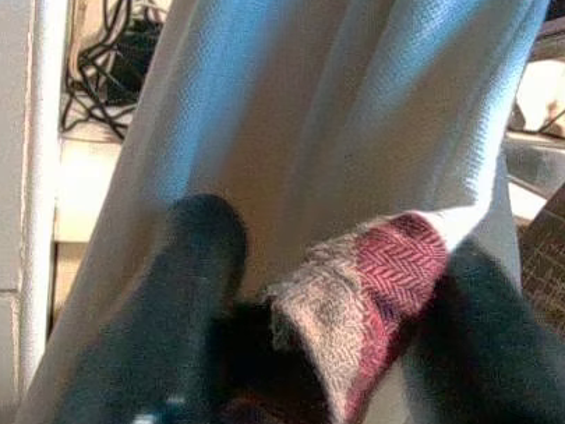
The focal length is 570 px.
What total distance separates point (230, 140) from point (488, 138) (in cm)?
4.8

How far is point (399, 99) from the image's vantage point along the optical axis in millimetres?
89

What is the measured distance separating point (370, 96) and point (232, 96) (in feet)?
0.09

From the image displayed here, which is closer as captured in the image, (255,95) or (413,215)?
(413,215)

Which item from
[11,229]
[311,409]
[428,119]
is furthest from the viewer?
[11,229]

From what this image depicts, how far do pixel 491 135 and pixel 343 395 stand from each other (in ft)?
0.14

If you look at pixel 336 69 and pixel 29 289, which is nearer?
pixel 336 69

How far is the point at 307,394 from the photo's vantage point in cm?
6.5

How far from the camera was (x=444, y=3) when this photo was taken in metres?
0.09

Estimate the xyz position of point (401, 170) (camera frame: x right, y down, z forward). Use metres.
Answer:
(0.018, -0.006, 0.086)

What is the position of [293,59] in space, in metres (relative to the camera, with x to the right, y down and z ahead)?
(0.002, -0.028, 0.104)

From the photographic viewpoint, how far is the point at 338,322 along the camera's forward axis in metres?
0.06

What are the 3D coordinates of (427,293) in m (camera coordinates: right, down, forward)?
(0.017, 0.010, 0.069)

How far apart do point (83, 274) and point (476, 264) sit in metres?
0.08

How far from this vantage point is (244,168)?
0.11 meters

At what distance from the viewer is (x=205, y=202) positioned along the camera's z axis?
9.2 centimetres

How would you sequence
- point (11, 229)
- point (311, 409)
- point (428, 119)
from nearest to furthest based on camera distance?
point (311, 409) < point (428, 119) < point (11, 229)

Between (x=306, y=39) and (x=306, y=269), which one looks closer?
(x=306, y=269)

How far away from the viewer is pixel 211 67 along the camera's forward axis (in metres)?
0.10

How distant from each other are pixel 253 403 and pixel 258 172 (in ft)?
0.15

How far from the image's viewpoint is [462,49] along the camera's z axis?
0.282ft

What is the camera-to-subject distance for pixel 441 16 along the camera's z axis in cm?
8.6

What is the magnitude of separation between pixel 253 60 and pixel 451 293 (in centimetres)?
5.9
